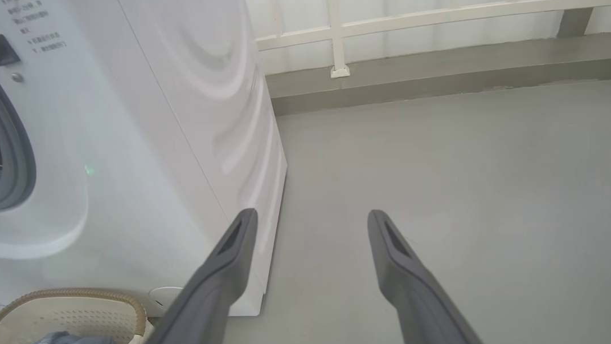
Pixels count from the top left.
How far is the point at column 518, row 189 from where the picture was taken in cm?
60.9 cm
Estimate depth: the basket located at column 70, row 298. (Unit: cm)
41.8 cm
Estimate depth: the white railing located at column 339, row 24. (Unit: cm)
100.6 cm
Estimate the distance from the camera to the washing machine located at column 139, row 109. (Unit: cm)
23.6 cm
